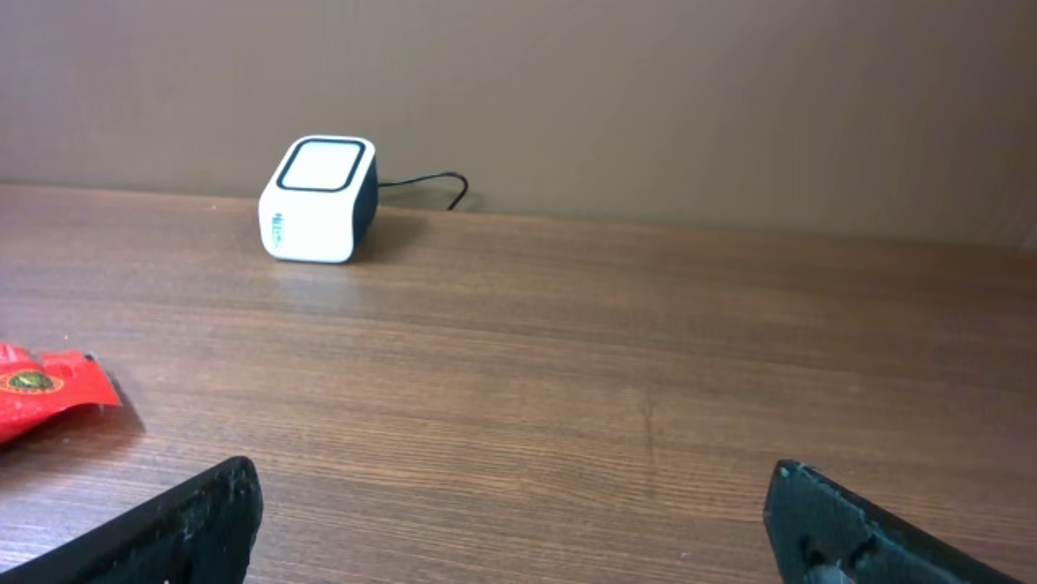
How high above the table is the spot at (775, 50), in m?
0.186
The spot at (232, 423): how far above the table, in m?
0.000
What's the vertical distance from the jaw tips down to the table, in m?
0.163
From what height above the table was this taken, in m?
0.242
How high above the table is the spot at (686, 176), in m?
0.054
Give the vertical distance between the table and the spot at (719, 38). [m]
0.194
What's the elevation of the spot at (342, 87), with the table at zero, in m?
0.127
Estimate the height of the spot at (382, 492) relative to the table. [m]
0.000
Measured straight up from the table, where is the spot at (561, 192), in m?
0.024
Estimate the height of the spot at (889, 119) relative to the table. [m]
0.128
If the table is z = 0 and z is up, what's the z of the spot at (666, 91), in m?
0.142
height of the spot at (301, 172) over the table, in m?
0.071
